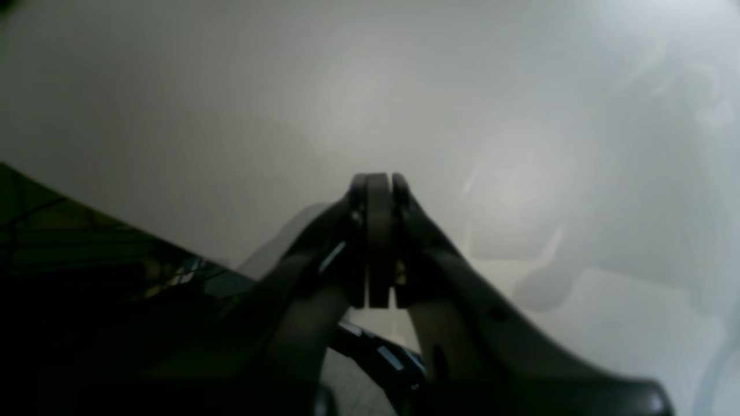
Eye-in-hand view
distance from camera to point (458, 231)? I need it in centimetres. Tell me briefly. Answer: In camera coordinates, point (458, 231) has a depth of 15.2 cm.
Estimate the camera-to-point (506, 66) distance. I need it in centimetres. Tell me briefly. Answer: Looking through the camera, point (506, 66) is about 15.9 cm away.
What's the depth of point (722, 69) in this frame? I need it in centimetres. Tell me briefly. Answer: The depth of point (722, 69) is 15.3 cm.
